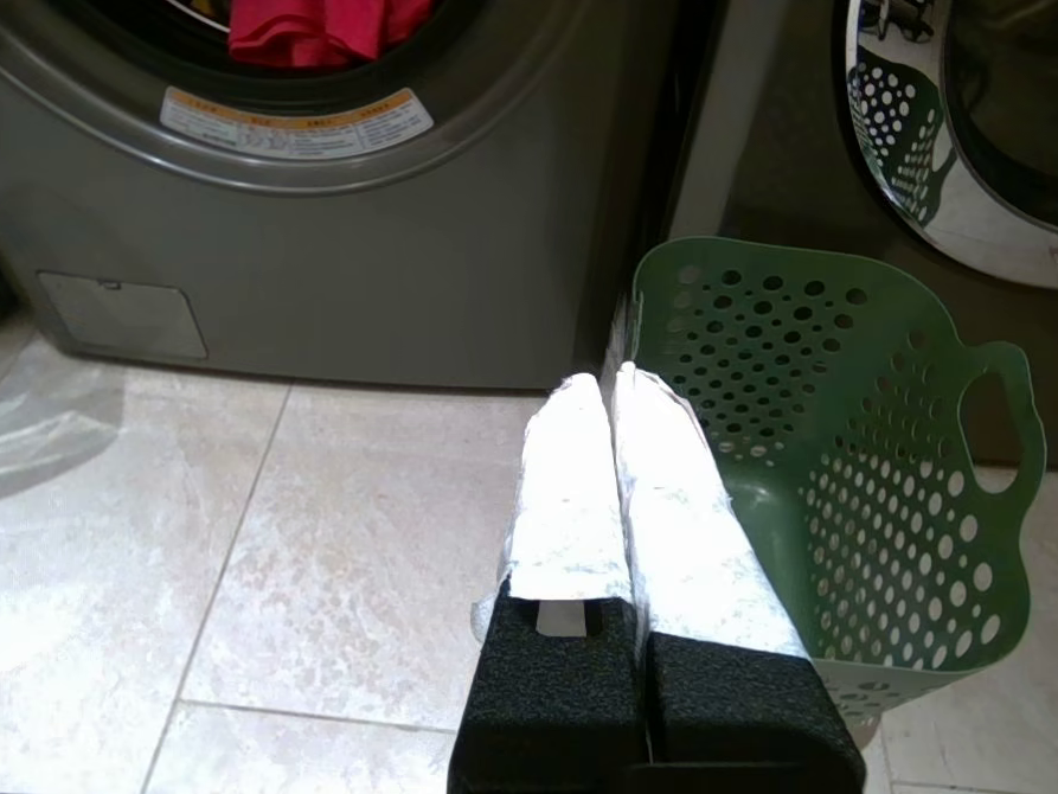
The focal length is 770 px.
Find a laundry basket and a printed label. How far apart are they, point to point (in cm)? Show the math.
Laundry basket: pixel (807, 349), depth: about 75.6 cm
Printed label: pixel (338, 135), depth: about 69.6 cm
Gap in the image plane: about 48.5 cm
Depth gap = 75.6 - 69.6 = 6.0 cm
Total distance = sqrt(gap in the image plane^2 + depth gap^2) = sqrt(48.5^2 + 6.0^2) = 48.9 cm
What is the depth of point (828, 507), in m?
0.799
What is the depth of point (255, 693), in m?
0.714
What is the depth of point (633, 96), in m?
0.645
